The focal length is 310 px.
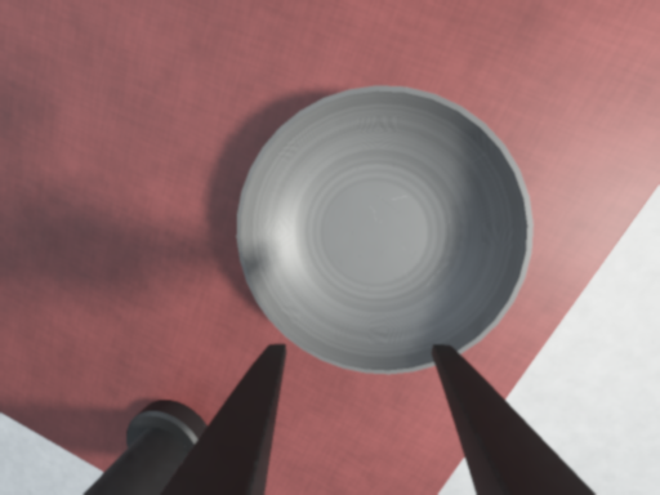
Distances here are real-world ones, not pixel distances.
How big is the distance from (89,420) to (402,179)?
0.431 meters

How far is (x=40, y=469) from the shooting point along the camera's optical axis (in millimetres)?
1869

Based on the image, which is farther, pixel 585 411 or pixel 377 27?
pixel 585 411

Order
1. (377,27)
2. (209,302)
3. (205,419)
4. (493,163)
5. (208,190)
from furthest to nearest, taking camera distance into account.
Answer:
(205,419)
(209,302)
(208,190)
(377,27)
(493,163)

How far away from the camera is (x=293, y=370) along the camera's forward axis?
28.1cm

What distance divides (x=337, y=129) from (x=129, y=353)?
1.001 feet

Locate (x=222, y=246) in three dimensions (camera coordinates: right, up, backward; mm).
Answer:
(-95, 1, -268)

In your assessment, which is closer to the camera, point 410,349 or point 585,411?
point 410,349

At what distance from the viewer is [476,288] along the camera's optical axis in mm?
211

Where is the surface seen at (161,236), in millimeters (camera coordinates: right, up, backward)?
(-153, 10, -278)

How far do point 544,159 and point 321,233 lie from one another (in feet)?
0.536

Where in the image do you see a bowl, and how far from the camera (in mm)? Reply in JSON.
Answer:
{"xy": [384, 228], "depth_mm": 233}

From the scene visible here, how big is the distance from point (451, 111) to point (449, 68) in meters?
0.053

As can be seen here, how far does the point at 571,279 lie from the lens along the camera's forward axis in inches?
8.59

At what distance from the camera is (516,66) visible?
0.649 ft

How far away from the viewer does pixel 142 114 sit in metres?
0.256

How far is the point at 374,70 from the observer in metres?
0.215

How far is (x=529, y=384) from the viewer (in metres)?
1.163
